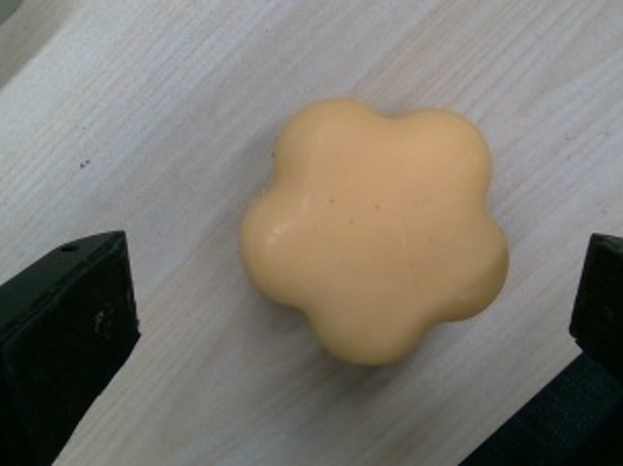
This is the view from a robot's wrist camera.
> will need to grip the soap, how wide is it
6.1 cm
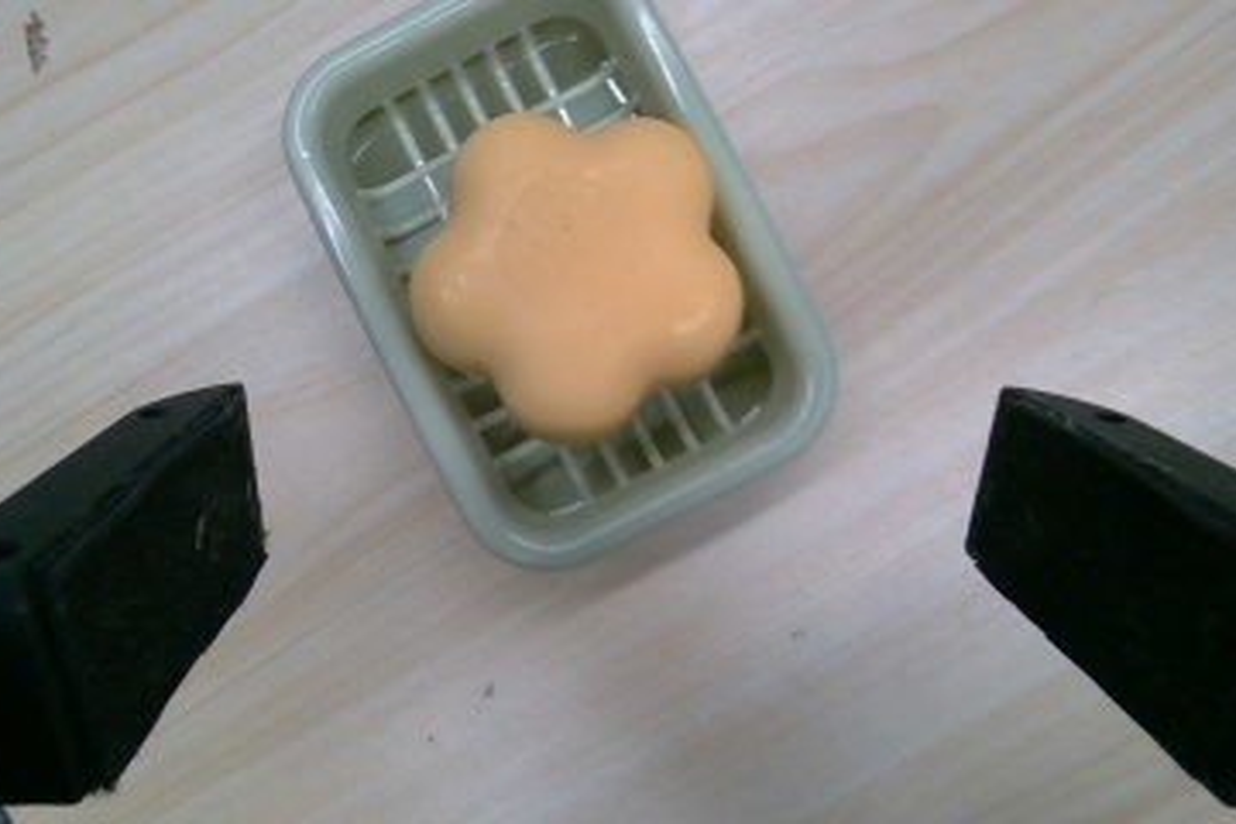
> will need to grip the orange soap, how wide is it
6.4 cm
